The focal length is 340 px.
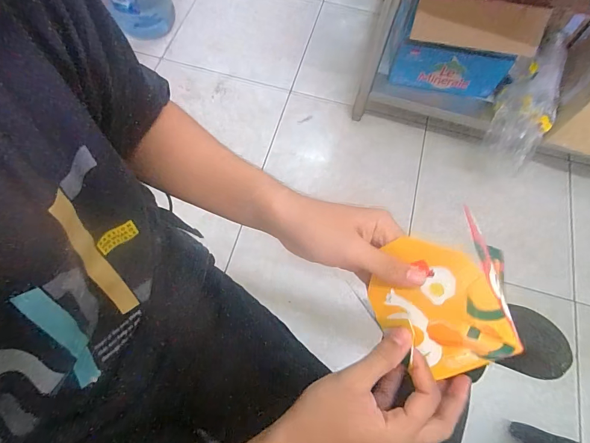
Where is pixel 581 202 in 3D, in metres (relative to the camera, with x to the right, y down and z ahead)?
(1.218, -0.080, 1.457)

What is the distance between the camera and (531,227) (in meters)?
1.344

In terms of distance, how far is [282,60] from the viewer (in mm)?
1617

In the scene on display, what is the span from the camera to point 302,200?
0.300 m

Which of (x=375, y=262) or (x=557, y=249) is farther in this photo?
(x=557, y=249)

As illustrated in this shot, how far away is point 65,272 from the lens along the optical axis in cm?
23.0

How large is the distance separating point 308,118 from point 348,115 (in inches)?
7.07

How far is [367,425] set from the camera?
0.835ft

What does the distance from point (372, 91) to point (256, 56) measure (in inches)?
23.91

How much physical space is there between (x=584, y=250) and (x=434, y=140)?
737 millimetres

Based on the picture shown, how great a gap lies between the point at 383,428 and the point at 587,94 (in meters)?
1.396

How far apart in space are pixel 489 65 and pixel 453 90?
150 mm

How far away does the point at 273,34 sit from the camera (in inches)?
67.30

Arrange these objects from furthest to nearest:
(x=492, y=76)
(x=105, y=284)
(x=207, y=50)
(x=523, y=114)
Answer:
(x=207, y=50)
(x=492, y=76)
(x=523, y=114)
(x=105, y=284)

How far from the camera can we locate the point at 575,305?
4.235ft

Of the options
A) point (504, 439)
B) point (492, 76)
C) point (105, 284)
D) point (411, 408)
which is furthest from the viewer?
point (492, 76)

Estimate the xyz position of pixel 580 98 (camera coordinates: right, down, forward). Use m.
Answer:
(0.993, -0.428, 1.193)

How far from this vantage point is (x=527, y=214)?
1367 mm

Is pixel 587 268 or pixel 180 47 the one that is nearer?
pixel 587 268

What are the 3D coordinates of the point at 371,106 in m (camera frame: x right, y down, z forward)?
(0.330, -0.493, 1.475)

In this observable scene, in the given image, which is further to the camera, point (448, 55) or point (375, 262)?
point (448, 55)

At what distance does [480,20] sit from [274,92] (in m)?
0.839

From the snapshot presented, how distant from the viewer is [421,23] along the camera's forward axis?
3.641 feet
